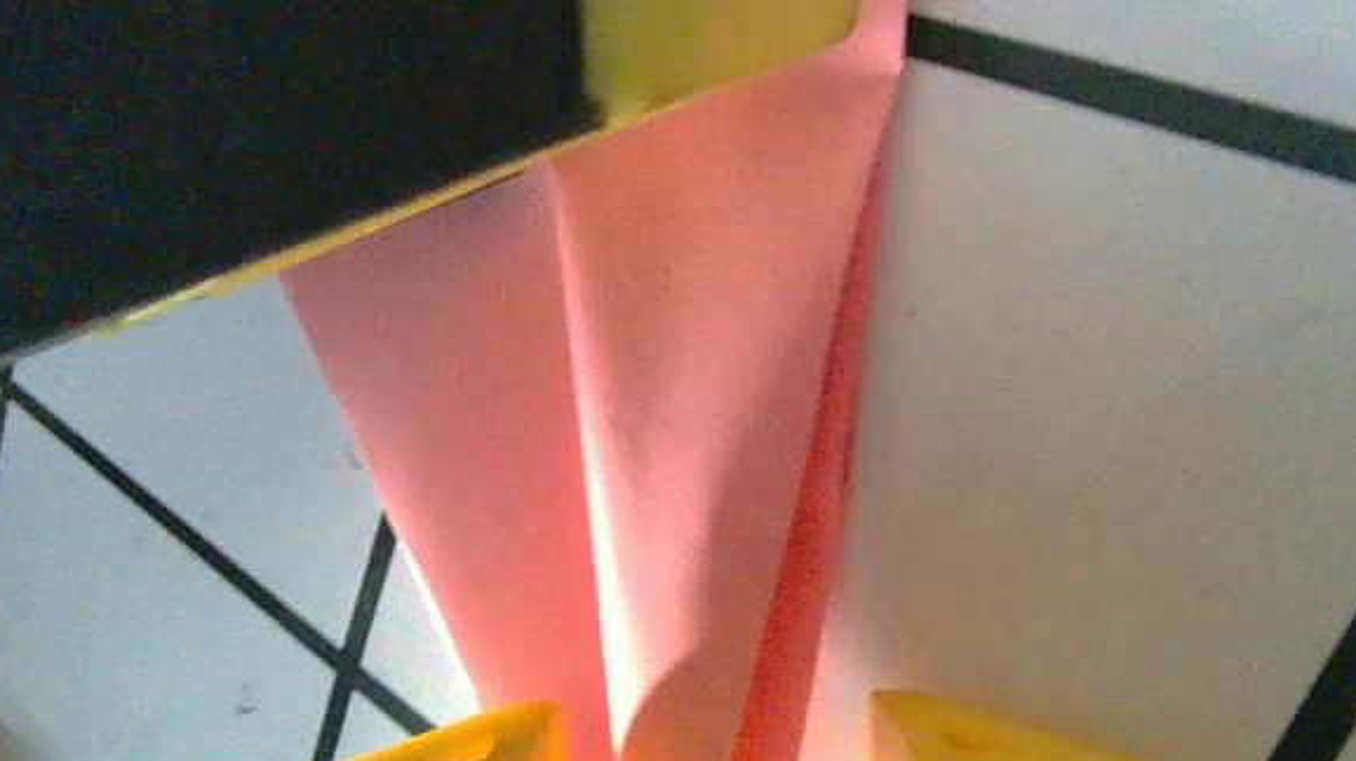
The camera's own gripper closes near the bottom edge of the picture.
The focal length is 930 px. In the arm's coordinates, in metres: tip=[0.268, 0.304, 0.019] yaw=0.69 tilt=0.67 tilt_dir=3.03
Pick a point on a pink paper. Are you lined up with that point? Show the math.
Pink paper: pixel (591, 365)
Going straight down, the gripper lands at: (740, 728)
Error right in the image ~ -0.016 m
Error up in the image ~ 0.039 m
Image right, in the arm's axes = (cos(yaw), sin(yaw)) = (cos(0.69), sin(0.69)) = (0.771, 0.637)
Image up, in the arm's axes = (-sin(yaw), cos(yaw)) = (-0.637, 0.771)
Move = error right * image right + error up * image up = -0.016 * (0.771, 0.637) + 0.039 * (-0.637, 0.771) = (-0.037, 0.020) m
Goal = tip + move = (0.268, 0.304) + (-0.037, 0.020) = (0.231, 0.324) m
Length of the move = sqrt((-0.037)**2 + 0.020**2) = 0.042 m
Lined up (within 0.02 m)? 0.042 >= 0.02, so no
